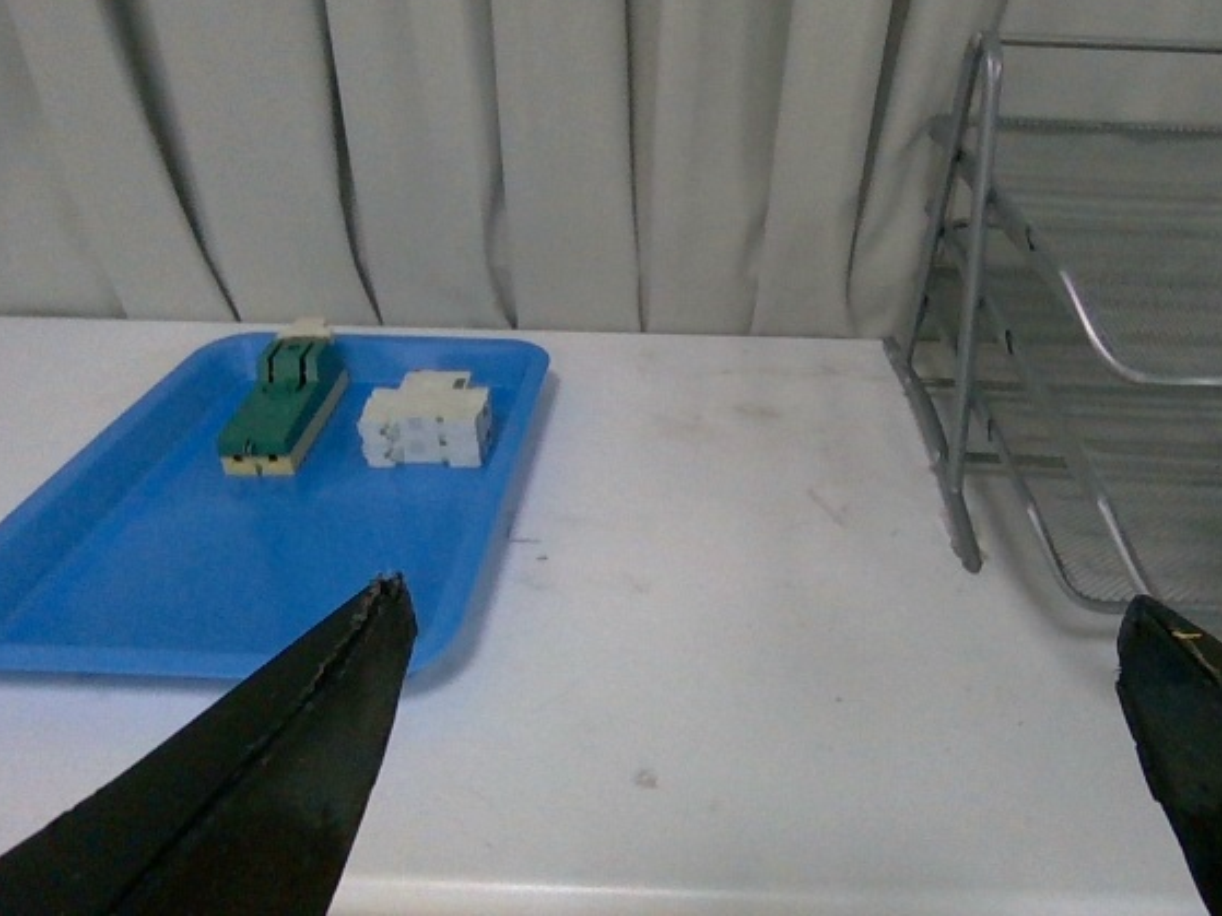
Operator: distance camera the blue plastic tray
[centimetres]
Robot: 48.9
Operator: How wide should I open the fingers to get around the white terminal block at (433, 418), in centimetres?
Robot: 8.0
Operator: For the log: distance between the white terminal block at (433, 418) and the blue plastic tray at (145, 565), in centimetres?
Robot: 18.0
Operator: Depth estimate for the white terminal block at (433, 418), please. [centimetres]
Robot: 55.2
